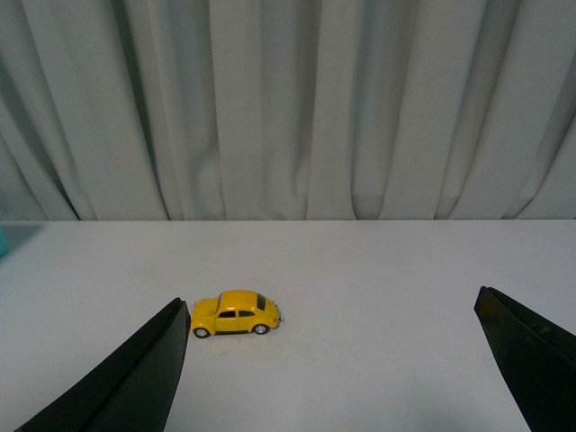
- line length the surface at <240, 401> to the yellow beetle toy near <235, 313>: 9 centimeters
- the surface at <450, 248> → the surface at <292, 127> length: 32 centimeters
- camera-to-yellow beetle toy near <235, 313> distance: 39 centimeters
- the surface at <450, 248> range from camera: 59 centimeters
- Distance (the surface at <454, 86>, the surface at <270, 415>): 47 centimeters
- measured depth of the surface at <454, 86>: 49 centimeters
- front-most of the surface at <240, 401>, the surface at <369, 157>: the surface at <240, 401>
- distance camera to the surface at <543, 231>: 62 centimeters
